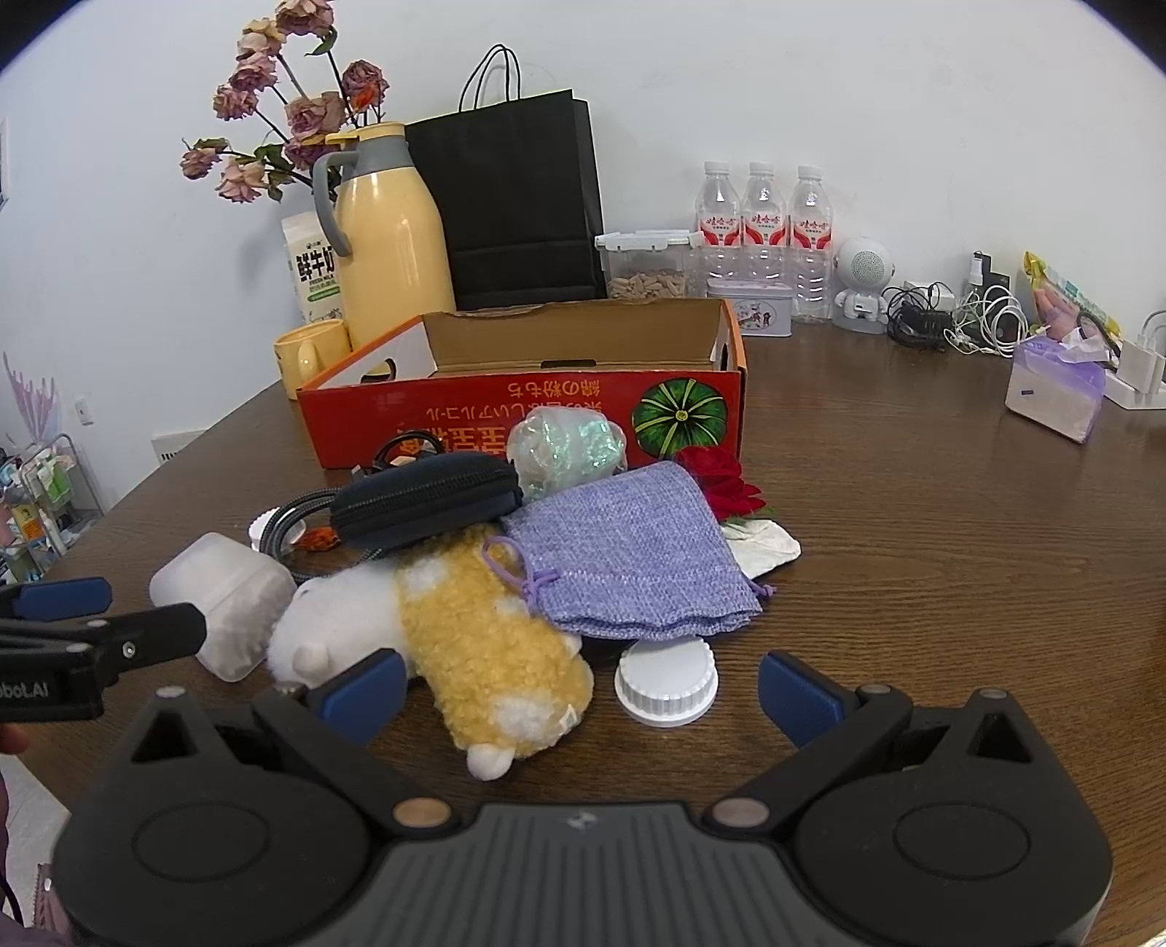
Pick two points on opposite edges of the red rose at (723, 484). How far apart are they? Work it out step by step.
Actual span ≈ 4.7 cm
Edges: (696, 446), (746, 515)
Span in the image = √((746 - 696)² + (515 - 446)²) = 85 px
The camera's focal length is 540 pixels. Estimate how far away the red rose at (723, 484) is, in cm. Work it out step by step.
Depth = focal length × actual span / span in the image = 540 × 4.7 / 85 = 29.9 cm
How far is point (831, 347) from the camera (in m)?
0.582
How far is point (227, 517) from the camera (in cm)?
36.8
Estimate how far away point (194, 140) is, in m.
0.654
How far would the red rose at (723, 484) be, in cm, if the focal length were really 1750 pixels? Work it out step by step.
Depth = focal length × actual span / span in the image = 1750 × 4.7 / 85 = 96.8 cm
